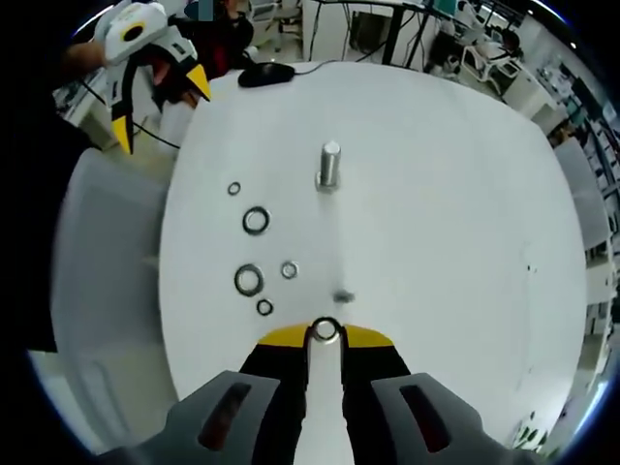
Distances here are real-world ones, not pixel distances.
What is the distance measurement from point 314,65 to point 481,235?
0.44 m

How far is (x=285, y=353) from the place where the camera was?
0.245 feet

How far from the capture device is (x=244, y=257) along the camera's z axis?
0.720ft

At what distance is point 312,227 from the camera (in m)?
0.23

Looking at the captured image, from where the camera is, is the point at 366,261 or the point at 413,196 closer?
the point at 366,261

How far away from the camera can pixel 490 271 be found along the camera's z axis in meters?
0.21

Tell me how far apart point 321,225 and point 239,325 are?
14.5 cm

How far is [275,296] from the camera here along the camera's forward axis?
208mm

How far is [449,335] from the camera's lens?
0.633ft

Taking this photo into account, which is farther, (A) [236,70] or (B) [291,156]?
(A) [236,70]

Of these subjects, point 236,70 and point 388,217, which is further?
point 236,70

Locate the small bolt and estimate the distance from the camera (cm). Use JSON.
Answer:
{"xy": [342, 297], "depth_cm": 20.4}

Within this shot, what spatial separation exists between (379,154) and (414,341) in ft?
0.79

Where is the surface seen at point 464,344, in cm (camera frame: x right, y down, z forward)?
(19.1, 13.9, 18.8)

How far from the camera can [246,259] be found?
21.9 cm

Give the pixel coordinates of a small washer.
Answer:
(326,329)

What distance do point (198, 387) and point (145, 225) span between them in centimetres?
23.5

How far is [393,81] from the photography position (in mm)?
311

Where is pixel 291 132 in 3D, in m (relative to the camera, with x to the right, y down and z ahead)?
(-0.038, -0.150, 0.266)
